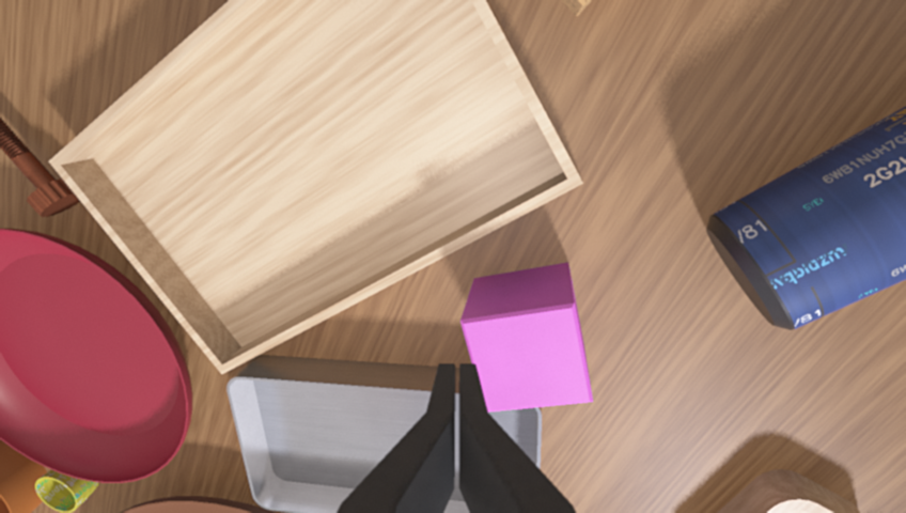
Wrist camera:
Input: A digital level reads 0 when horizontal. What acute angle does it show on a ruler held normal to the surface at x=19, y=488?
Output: 3°
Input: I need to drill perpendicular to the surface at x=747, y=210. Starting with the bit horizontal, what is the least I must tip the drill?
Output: 11°
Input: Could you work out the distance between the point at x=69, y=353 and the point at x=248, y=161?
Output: 19.2 centimeters
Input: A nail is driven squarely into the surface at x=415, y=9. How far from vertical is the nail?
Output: 0°
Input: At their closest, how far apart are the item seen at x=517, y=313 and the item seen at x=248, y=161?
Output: 2.2 centimeters
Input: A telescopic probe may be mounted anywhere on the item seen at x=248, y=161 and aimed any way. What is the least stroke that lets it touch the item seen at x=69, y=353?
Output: 1.2 centimeters
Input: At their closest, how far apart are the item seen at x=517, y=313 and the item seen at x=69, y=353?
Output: 16.9 centimeters
